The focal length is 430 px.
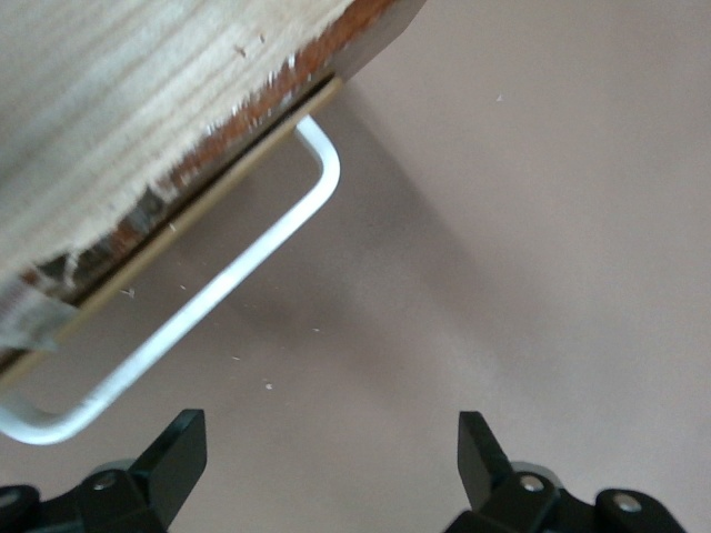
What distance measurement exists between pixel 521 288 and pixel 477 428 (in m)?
0.25

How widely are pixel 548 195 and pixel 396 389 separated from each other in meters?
0.21

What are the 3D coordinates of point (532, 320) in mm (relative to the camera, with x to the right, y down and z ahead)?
(148, 42, 365)

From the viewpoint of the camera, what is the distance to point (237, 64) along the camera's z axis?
0.17 metres

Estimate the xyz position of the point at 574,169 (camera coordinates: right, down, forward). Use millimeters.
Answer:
(185, -87, 366)

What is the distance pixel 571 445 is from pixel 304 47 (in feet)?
1.28

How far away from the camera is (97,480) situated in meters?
0.11

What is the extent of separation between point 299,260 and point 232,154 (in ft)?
0.61

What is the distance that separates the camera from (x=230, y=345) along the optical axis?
31.9cm

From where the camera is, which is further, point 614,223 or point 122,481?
point 614,223

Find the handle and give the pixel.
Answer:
(221, 295)

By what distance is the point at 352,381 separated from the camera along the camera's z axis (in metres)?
0.34

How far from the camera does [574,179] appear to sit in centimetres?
36.6

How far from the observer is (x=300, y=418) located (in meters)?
0.33

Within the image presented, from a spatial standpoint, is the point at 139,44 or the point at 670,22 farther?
the point at 670,22

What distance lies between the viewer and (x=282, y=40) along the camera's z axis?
0.510ft

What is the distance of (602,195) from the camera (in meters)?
0.37

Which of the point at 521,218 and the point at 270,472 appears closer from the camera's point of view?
the point at 270,472
